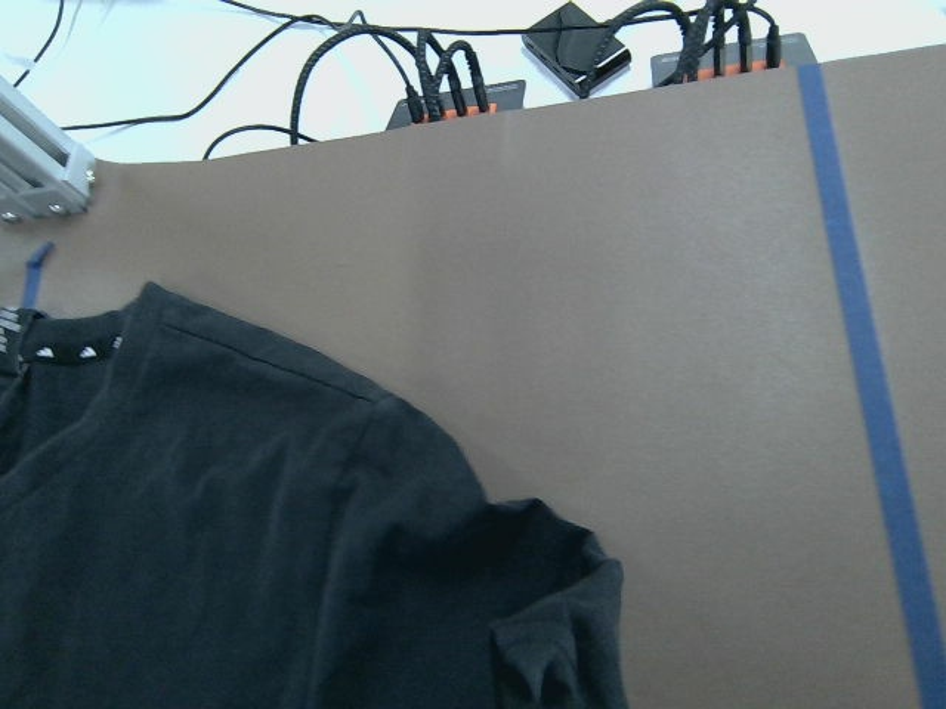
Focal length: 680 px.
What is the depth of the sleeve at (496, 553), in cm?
24.8
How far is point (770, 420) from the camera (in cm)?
24.7
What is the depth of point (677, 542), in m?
0.238
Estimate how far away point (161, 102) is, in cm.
58.3
